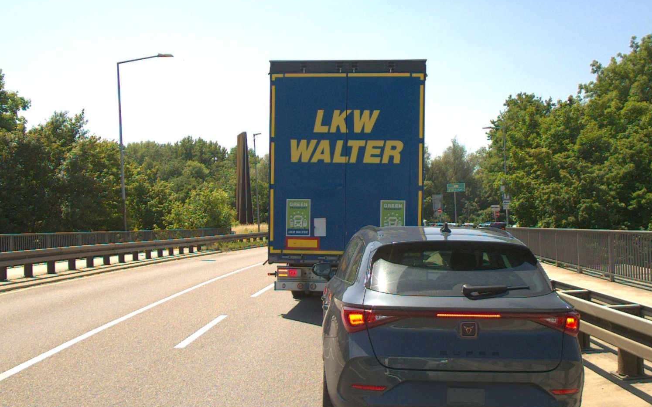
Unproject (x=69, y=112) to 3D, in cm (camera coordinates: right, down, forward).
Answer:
(-1278, -434, 3500)

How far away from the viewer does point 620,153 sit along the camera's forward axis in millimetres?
45527

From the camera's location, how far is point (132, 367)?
23.7 feet

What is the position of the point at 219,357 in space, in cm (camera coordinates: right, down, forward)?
(-119, 163, 775)

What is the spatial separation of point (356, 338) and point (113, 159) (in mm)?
32884

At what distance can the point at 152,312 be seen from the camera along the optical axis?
1158 cm

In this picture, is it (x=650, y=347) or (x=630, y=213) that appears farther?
(x=630, y=213)

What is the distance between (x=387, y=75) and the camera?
11.5 meters

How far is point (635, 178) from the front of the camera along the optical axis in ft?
147

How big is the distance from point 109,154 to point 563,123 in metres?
32.1

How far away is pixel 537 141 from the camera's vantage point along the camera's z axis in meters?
52.1

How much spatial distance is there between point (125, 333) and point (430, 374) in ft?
20.7

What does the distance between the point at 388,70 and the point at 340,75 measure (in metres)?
0.78

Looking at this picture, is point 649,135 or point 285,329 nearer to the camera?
point 285,329

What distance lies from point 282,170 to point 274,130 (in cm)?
66

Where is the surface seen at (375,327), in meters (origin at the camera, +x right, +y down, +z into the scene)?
(0.30, 0.72, 4.31)

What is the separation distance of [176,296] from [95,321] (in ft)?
11.7

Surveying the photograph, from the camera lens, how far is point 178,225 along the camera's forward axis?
4316cm

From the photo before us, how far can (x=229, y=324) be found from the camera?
10.2 meters

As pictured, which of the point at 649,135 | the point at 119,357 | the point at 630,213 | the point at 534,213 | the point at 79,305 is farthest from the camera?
the point at 649,135

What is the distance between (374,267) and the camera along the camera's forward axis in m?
4.62

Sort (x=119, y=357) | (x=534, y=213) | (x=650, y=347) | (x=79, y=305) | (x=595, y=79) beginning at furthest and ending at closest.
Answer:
1. (x=595, y=79)
2. (x=534, y=213)
3. (x=79, y=305)
4. (x=119, y=357)
5. (x=650, y=347)
